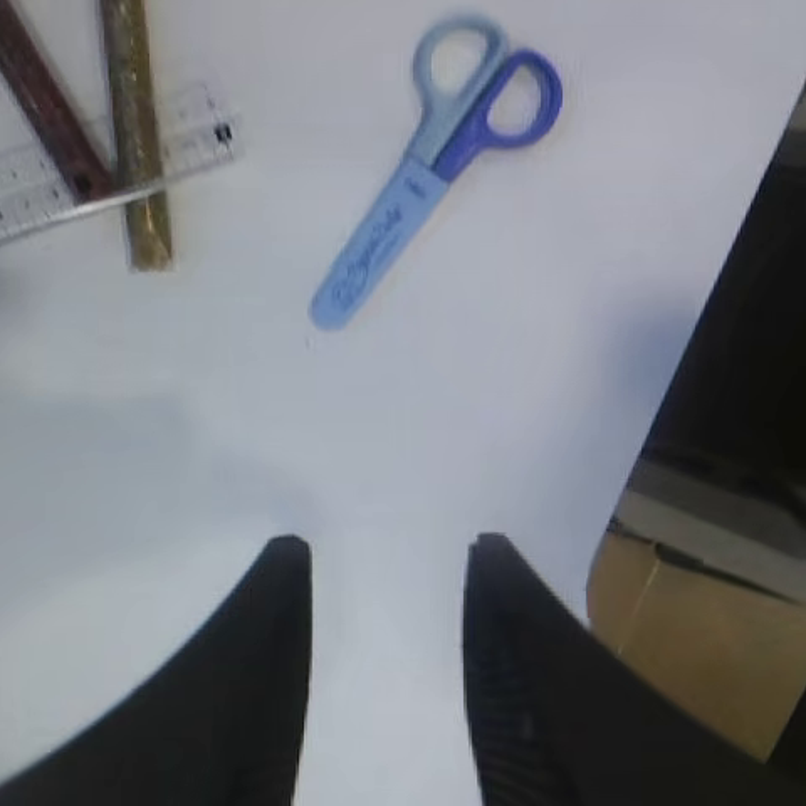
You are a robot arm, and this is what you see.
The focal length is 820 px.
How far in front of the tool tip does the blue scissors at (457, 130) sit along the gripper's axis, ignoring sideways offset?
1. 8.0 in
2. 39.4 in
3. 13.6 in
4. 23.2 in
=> 1. 8.0 in
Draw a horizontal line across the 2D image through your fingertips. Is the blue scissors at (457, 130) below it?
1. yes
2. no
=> 2. no
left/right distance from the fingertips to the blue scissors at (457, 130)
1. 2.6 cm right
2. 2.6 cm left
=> 1. 2.6 cm right
